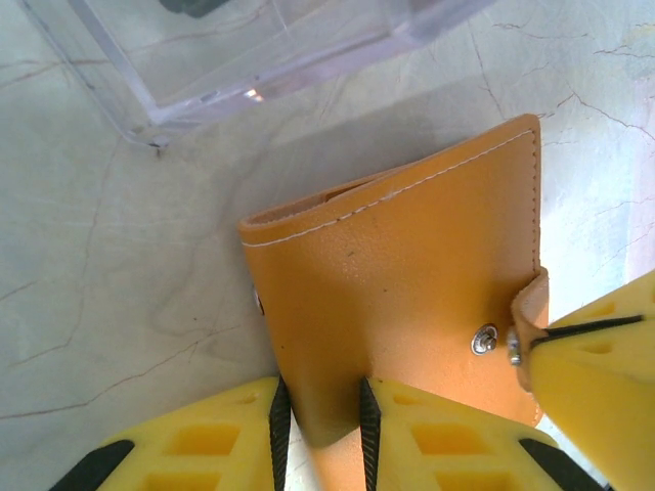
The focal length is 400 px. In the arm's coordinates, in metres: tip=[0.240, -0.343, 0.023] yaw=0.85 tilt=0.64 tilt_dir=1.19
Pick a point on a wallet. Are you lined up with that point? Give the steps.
Wallet: pixel (383, 271)
Spot straight below the gripper: (325, 398)
Gap right in the picture ~ 0.008 m
Gap up in the picture ~ 0.031 m
Picture right, in the arm's axes = (cos(yaw), sin(yaw)) = (cos(0.85), sin(0.85)) = (0.660, 0.751)
Picture up, in the arm's axes = (-sin(yaw), cos(yaw)) = (-0.751, 0.660)
Move = gap right * picture right + gap up * picture up = 0.008 * (0.660, 0.751) + 0.031 * (-0.751, 0.660) = (-0.018, 0.026) m
Goal = tip + move = (0.240, -0.343) + (-0.018, 0.026) = (0.222, -0.317) m
Distance to move = sqrt((-0.018)**2 + 0.026**2) = 0.032 m
Lined up (within 0.02 m)? 0.032 >= 0.02, so no
